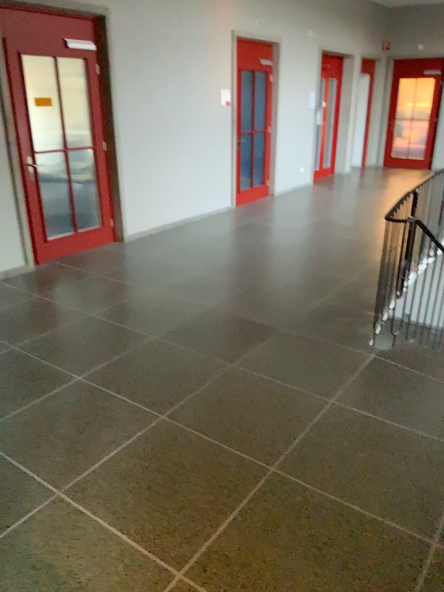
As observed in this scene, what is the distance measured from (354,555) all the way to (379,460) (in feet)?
1.92

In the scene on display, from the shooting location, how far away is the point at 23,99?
4.50 m

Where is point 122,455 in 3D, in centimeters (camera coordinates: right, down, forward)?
(-48, 80, 238)

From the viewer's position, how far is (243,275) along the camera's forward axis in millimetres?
4777

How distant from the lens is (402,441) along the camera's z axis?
249 cm

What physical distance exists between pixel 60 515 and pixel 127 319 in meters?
1.94

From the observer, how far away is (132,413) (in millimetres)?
2703

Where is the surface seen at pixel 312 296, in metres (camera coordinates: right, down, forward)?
(0.79, 0.06, 4.28)

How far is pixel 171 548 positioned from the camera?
189 centimetres

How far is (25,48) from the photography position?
14.7ft

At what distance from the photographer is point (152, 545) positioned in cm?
190

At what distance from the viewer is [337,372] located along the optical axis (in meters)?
3.12

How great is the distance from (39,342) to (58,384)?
603 mm

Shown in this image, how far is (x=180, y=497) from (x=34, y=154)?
382cm

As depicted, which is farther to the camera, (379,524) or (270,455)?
(270,455)

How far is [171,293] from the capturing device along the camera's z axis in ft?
14.2

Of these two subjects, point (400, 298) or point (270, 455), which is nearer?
point (270, 455)

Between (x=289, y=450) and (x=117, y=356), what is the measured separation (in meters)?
1.40

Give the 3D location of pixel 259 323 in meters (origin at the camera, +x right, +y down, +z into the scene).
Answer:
(0.29, 0.26, 3.77)

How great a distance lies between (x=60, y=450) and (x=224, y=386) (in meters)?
1.01

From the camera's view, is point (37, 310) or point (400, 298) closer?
point (400, 298)

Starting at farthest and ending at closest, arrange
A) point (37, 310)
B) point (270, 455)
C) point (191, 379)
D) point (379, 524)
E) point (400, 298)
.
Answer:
1. point (37, 310)
2. point (400, 298)
3. point (191, 379)
4. point (270, 455)
5. point (379, 524)

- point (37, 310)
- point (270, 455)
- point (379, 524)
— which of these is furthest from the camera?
point (37, 310)
